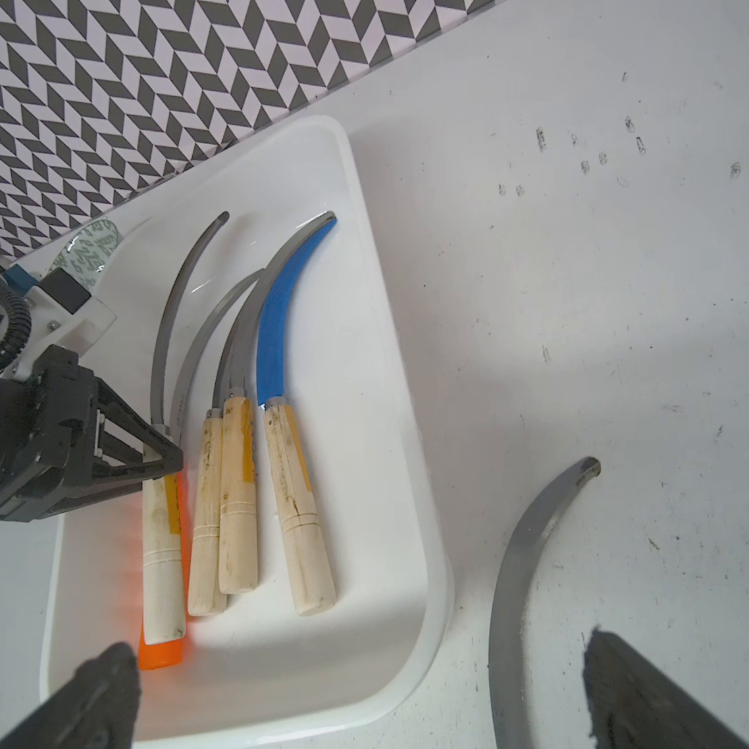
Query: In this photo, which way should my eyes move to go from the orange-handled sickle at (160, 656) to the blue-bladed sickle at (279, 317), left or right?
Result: right
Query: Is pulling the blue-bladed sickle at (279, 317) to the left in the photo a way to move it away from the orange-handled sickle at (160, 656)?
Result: no
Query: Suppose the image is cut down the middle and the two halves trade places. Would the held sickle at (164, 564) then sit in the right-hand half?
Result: yes
